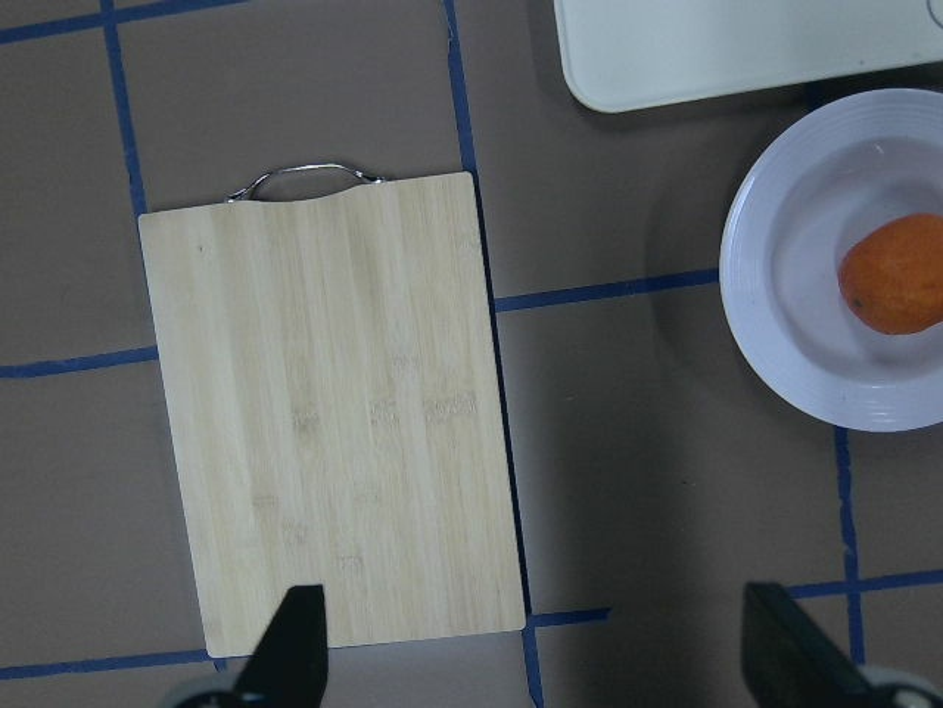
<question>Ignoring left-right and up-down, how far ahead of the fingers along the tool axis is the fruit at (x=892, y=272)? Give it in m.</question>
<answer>0.267 m or so.</answer>
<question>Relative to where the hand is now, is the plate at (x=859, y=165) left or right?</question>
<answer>That's right.</answer>
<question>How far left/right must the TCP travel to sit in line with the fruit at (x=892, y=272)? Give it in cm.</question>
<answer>Should be 23.9 cm right.</answer>
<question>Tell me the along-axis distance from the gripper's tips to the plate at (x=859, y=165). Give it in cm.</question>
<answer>Something like 31.4 cm.</answer>
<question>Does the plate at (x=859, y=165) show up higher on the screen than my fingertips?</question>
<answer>Yes.</answer>
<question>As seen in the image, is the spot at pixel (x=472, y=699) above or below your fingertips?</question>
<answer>The spot at pixel (x=472, y=699) appears below the fingertips in the image.</answer>
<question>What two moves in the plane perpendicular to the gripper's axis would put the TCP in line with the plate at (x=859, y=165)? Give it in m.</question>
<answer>You'd move 0.240 m right and 0.150 m up.</answer>
